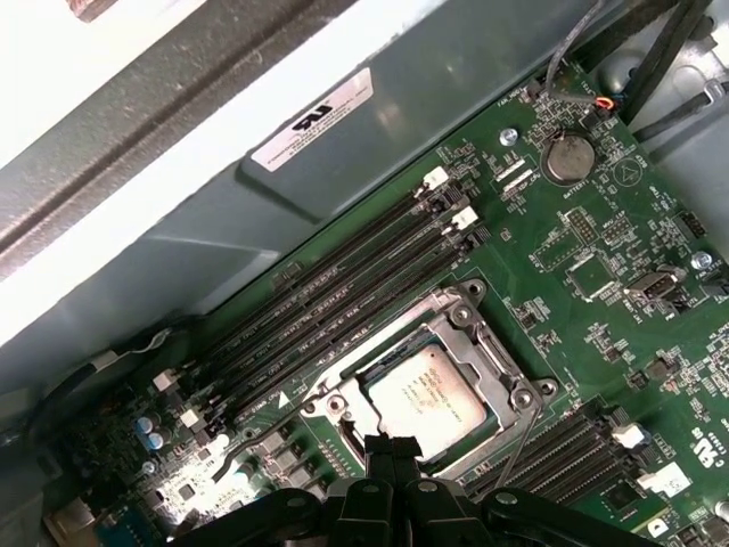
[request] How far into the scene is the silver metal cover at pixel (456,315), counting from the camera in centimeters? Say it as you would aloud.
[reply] Twenty centimetres.
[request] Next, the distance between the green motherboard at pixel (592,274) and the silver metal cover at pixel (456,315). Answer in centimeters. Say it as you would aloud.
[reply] Six centimetres.
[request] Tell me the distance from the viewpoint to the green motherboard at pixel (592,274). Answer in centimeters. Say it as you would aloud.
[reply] Twenty centimetres.
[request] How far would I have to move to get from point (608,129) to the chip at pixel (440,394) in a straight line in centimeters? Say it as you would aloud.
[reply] Fourteen centimetres.
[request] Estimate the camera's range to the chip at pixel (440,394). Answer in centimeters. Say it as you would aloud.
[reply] Twenty centimetres.
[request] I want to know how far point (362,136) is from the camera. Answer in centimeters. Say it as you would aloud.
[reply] Thirteen centimetres.
